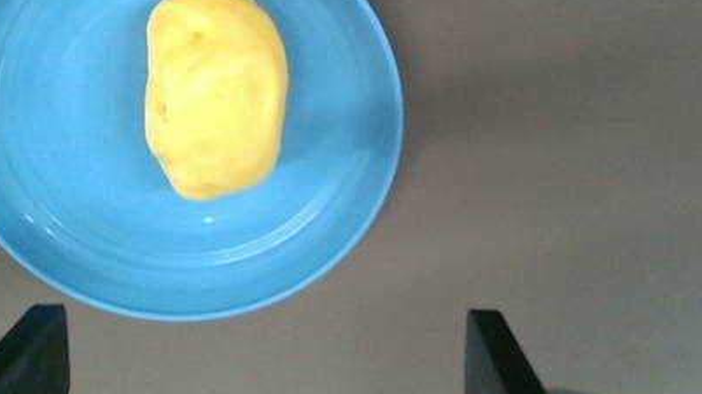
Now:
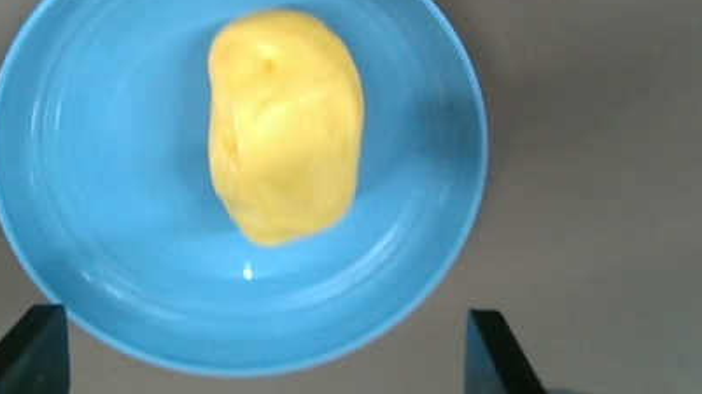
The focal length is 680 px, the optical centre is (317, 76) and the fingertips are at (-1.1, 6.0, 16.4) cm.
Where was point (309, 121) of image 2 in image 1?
[232, 87]
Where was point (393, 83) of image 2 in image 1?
[319, 58]
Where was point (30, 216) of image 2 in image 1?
out of view
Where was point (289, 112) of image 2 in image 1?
[214, 79]
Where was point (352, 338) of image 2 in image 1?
[278, 291]
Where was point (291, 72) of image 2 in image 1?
[217, 42]
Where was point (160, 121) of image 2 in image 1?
[104, 85]
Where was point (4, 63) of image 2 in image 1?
out of view
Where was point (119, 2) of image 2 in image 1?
out of view
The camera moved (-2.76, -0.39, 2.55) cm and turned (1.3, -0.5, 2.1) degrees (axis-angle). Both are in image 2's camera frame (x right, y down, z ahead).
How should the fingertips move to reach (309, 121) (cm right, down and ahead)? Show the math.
Same point in image 1: (232, 87)
Lens distortion: small
Without the rotation = (232, 87) rotated by (-1.3, 0.5, -2.1) degrees = (239, 105)
Disparity in x = 239 - 309 = -70 px
Pixels from centre = 239 - 317 = -78 px
Depth = (focal length * move right - pixels from centre * move ahead) / disparity = (680 * (-2.76) - (-78) * 2.55) / (-70) = (-1876.8 - (-198.9)) / (-70) = -1677.9 / (-70) = 24.0 cm
Right of the camera = (x - centre x) * depth / focal length = (309 - 317) * 24.0 / 680 = -0.3 cm
Down from the camera = (y - centre y) * depth / focal length = (121 - 76) * 24.0 / 680 = 1.6 cm
Offset = (right, down, depth) - fingertips = (-0.3, 1.6, 24.0) - (-1.1, 6.0, 16.4) = (0.8, -4.4, 7.6) cm
If I closed now, would that point be between the fingertips? no
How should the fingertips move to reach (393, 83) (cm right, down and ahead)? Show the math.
Same point in image 1: (319, 58)
Lens distortion: small
Without the rotation = (319, 58) rotated by (-1.3, 0.5, -2.1) degrees = (325, 73)
Disparity in x = 325 - 393 = -68 px
Pixels from centre = 325 - 317 = 8 px
Depth = (focal length * move right - pixels from centre * move ahead) / disparity = (680 * (-2.76) - 8 * 2.55) / (-68) = (-1876.8 - 20.4) / (-68) = -1897.2 / (-68) = 27.9 cm
Right of the camera = (x - centre x) * depth / focal length = (393 - 317) * 27.9 / 680 = 3.1 cm
Down from the camera = (y - centre y) * depth / focal length = (83 - 76) * 27.9 / 680 = 0.3 cm
Offset = (right, down, depth) - fingertips = (3.1, 0.3, 27.9) - (-1.1, 6.0, 16.4) = (4.2, -5.7, 11.5) cm
If I closed now, would that point be between the fingertips? no
